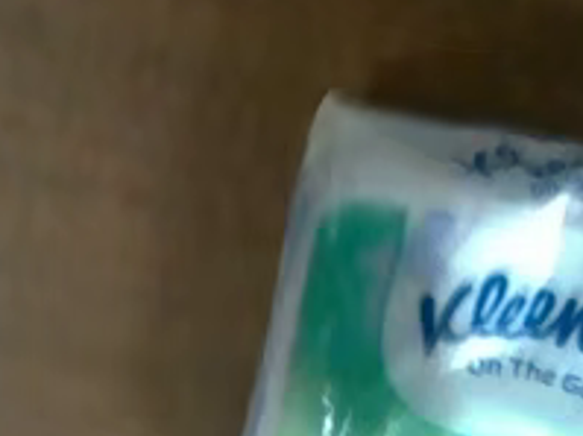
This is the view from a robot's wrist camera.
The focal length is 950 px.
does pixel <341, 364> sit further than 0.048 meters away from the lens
Yes
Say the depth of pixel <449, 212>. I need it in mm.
About 98 millimeters
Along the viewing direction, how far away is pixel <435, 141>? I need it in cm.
About 10.8 centimeters
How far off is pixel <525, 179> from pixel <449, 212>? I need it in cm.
About 0.9 centimeters
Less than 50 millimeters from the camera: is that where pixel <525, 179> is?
No
